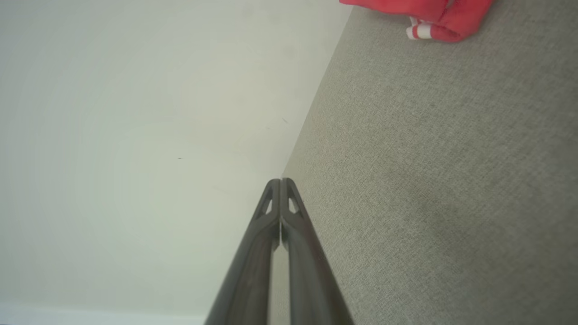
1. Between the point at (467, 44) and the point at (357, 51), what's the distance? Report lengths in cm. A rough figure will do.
18 centimetres.
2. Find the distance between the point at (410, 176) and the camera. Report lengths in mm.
172 millimetres.
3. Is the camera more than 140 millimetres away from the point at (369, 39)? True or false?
True.
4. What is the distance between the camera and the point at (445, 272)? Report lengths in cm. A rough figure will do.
13 centimetres.
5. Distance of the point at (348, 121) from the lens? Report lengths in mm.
284 millimetres.
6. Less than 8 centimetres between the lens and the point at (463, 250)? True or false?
False.
